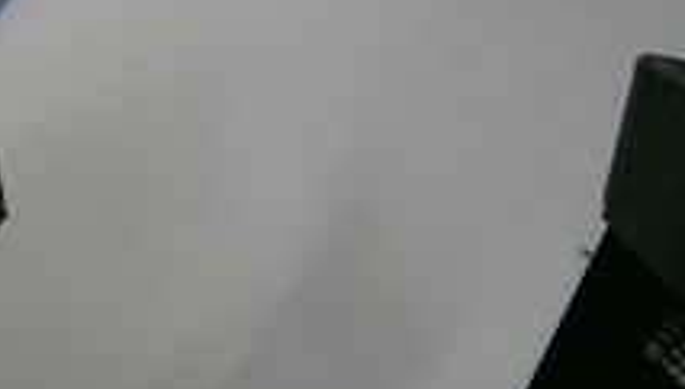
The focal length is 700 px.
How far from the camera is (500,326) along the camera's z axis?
176 mm

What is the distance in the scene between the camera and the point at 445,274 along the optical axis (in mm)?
182

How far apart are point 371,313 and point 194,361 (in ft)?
0.14

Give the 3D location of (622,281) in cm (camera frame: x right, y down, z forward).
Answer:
(6.9, 2.1, 18.6)

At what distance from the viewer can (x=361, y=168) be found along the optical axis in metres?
0.20

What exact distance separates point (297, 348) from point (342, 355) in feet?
0.04

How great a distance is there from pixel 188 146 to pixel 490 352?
9.5 cm

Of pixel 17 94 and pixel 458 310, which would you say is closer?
pixel 458 310

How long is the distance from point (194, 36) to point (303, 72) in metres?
0.04

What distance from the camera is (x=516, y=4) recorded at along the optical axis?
234 mm

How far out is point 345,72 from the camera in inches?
8.39

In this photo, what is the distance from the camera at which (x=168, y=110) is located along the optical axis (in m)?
0.20

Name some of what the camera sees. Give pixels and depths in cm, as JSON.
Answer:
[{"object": "white sheet", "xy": [258, 165], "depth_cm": 19.3}]

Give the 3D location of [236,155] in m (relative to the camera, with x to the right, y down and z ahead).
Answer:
(-0.030, -0.011, 0.194)

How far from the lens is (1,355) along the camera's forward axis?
0.16 metres

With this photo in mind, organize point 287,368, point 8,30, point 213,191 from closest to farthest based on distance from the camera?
1. point 287,368
2. point 213,191
3. point 8,30

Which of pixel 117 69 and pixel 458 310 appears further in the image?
pixel 117 69

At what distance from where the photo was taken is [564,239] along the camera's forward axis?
0.19 meters
